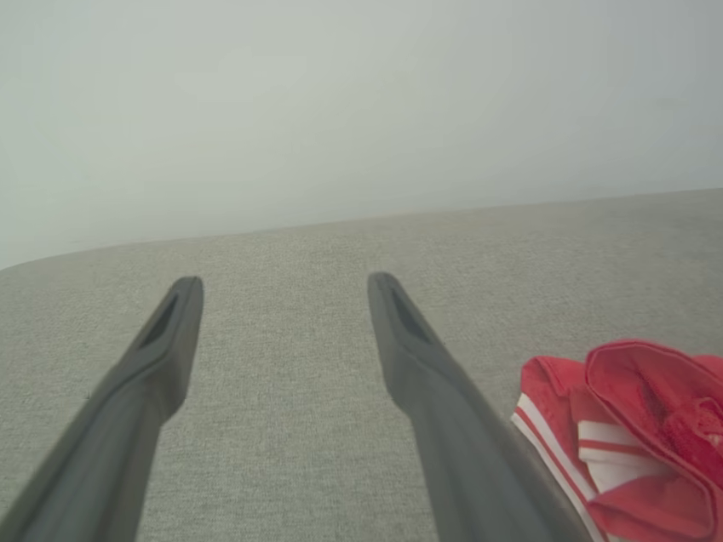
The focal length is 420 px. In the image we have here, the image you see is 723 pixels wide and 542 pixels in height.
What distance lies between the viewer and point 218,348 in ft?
0.93

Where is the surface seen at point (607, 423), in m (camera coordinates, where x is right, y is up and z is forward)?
(0.108, -0.067, 0.197)

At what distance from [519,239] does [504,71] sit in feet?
1.00

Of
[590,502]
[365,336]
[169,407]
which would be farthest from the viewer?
[365,336]

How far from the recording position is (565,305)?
12.30 inches

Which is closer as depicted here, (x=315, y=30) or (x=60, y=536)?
(x=60, y=536)

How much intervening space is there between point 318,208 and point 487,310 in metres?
0.39

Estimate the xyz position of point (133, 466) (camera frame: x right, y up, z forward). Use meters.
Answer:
(-0.038, -0.033, 0.065)

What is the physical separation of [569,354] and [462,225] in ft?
0.64

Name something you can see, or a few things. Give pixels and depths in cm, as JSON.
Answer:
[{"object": "garment", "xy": [682, 423], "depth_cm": 18.5}]

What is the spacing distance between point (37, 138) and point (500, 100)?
0.67 m

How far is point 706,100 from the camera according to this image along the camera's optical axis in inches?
25.29

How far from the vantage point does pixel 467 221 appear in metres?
0.45

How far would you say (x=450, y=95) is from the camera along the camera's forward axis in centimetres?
58.7

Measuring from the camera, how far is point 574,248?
383 mm

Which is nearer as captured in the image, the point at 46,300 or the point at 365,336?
the point at 365,336

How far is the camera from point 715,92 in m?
0.64

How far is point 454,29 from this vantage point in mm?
545
